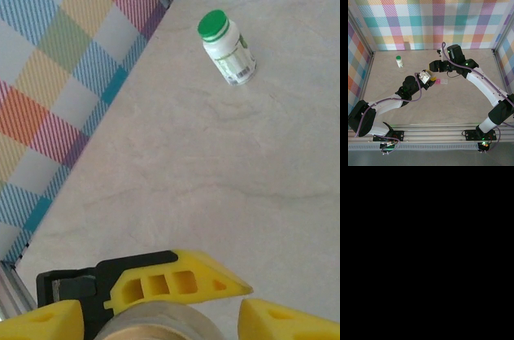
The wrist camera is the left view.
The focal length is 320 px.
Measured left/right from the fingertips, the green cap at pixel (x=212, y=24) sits 7.4 cm to the right.
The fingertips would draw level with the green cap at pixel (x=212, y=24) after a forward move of 40.0 cm.
